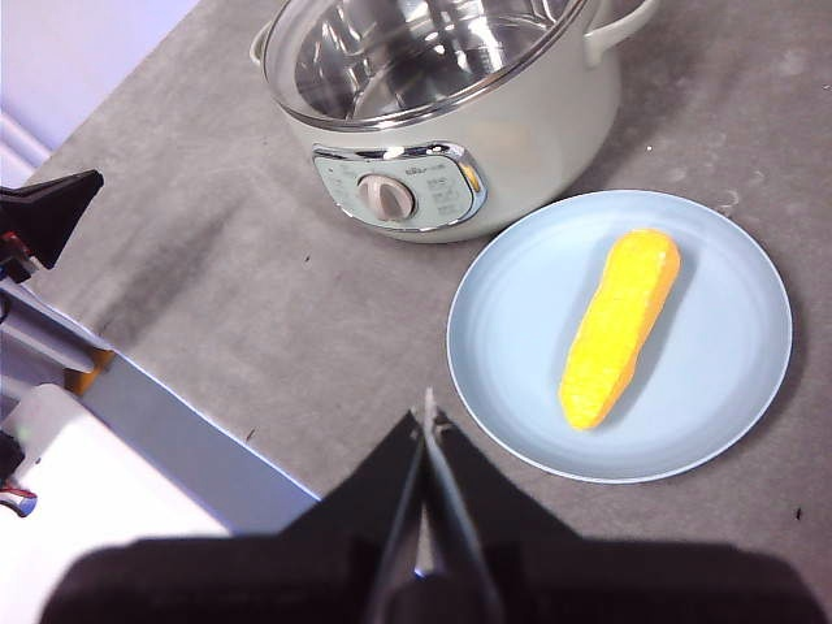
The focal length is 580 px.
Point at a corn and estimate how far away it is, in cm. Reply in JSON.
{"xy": [642, 260], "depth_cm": 35.3}
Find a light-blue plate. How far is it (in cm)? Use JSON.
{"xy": [715, 354], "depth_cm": 34.8}
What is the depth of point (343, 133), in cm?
36.5
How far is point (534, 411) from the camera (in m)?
0.37
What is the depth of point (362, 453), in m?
0.40
